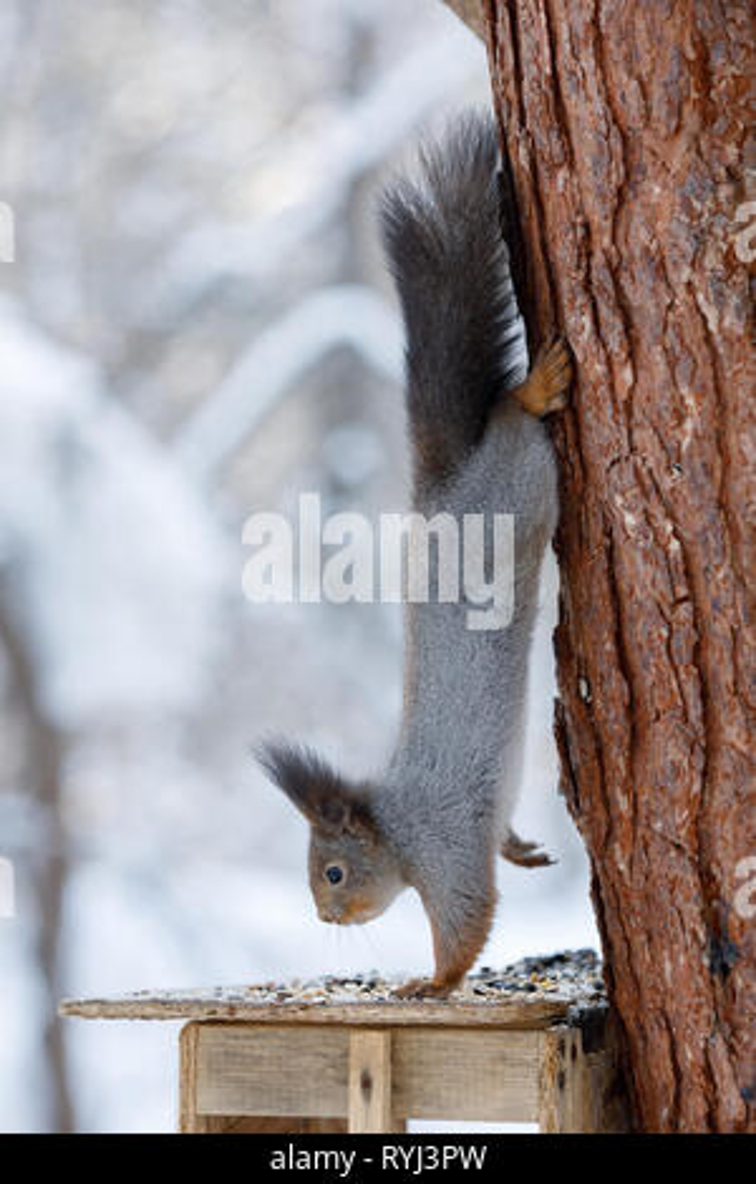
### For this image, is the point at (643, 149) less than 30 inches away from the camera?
Nope

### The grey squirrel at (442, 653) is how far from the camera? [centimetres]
Around 116.3 centimetres

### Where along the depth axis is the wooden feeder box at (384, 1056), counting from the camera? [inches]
Around 44.0 inches

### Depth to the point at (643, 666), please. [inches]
Around 43.3 inches

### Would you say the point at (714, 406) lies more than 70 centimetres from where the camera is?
Yep

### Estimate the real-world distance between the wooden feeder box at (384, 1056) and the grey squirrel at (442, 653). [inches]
Around 7.5 inches

